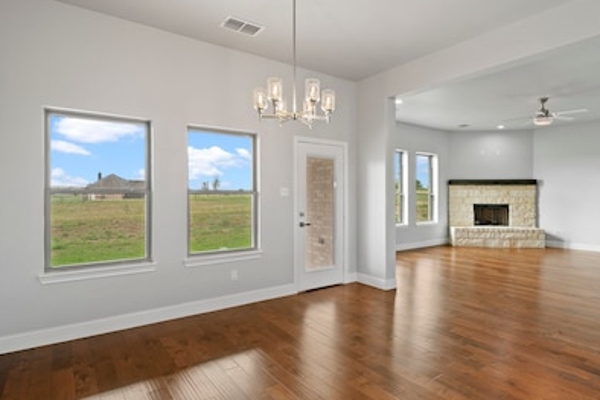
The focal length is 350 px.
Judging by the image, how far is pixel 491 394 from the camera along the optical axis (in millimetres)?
2316

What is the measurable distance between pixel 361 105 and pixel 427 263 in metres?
3.48

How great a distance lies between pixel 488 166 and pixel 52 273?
9633mm

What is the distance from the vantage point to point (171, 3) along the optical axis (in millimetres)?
3338

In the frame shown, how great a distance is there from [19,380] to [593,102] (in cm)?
894

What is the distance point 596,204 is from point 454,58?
6.69 metres

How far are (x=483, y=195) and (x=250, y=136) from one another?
7351 millimetres

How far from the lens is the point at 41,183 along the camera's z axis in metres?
3.32

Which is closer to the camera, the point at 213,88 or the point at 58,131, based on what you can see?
the point at 58,131

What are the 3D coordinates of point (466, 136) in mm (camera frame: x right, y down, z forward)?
(4601, -1756, 9445)

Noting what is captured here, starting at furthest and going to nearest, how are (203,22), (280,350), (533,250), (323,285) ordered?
(533,250)
(323,285)
(203,22)
(280,350)

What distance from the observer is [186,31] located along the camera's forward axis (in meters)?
3.89

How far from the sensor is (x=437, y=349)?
9.95 ft

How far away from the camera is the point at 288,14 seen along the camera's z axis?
3.47 metres

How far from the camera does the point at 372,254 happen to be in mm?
5236

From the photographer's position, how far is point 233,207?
14.5ft

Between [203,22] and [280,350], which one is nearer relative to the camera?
[280,350]

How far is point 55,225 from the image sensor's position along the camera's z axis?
3443mm

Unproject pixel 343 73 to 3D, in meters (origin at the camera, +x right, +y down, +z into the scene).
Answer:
(0.65, -1.84, 5.12)

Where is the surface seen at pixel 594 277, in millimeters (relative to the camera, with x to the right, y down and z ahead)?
(4759, 1248, 5435)

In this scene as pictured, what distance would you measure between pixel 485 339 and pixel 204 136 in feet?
12.0

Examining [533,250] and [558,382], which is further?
[533,250]

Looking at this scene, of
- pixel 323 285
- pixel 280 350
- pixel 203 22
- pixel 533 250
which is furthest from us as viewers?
pixel 533 250
